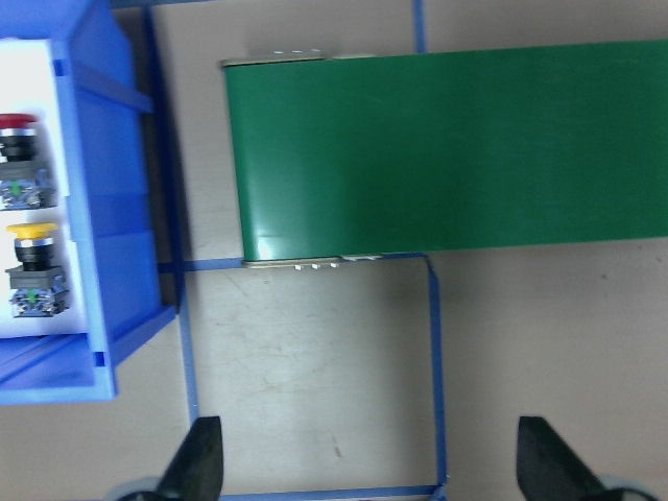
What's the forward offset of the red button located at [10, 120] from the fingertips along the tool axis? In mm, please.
Approx. 235 mm
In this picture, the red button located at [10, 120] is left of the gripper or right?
Left
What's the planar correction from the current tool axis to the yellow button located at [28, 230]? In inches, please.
11 in left, 2 in up
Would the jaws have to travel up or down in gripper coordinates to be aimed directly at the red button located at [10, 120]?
Up
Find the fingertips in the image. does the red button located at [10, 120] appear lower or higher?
Higher
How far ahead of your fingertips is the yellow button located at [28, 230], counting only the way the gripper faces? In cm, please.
Approx. 24 cm
